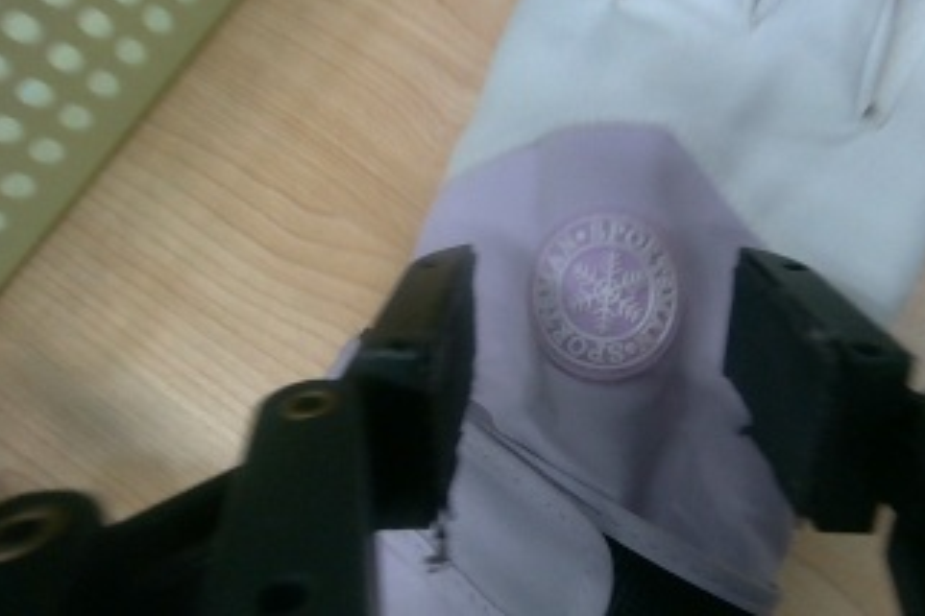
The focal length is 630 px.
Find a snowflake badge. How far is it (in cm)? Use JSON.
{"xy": [603, 297], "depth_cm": 12.0}
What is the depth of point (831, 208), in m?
0.118
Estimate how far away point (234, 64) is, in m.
0.240
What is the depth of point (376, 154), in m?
0.219
